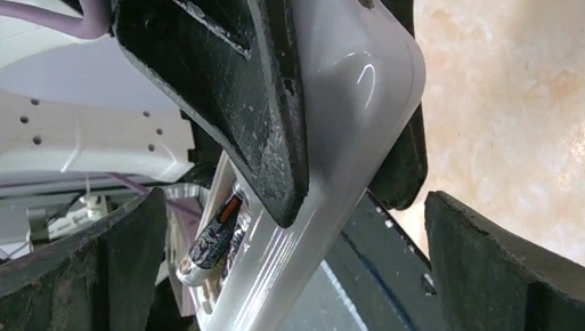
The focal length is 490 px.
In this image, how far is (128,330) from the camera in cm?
12.0

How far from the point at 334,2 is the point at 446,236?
66 millimetres

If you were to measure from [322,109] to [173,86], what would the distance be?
0.04 m

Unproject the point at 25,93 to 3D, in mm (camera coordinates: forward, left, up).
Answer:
(749, 403, 110)

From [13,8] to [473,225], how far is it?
9.25 inches

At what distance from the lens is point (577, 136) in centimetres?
27.3

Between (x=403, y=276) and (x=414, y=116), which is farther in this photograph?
(x=403, y=276)

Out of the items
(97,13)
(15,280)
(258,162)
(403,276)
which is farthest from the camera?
(403,276)

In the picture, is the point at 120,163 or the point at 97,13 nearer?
the point at 97,13

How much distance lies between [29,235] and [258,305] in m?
0.86

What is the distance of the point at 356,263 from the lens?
0.49 meters

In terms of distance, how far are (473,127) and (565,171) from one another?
75mm

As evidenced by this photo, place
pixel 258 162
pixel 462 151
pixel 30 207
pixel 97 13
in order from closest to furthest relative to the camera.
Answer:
pixel 258 162, pixel 97 13, pixel 462 151, pixel 30 207

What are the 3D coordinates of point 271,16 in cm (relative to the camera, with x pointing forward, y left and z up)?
(9.5, 0.4, 2.9)

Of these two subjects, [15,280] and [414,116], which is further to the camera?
[414,116]

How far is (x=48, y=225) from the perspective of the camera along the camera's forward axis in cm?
88.9

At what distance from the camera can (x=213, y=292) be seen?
16.4cm

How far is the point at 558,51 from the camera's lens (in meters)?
0.28

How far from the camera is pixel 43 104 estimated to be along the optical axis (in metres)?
0.42

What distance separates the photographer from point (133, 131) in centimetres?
47.0

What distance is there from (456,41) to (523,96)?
7.0cm

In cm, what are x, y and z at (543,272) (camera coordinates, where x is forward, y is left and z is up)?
(8.6, -4.4, -1.9)

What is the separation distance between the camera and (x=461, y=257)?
116mm
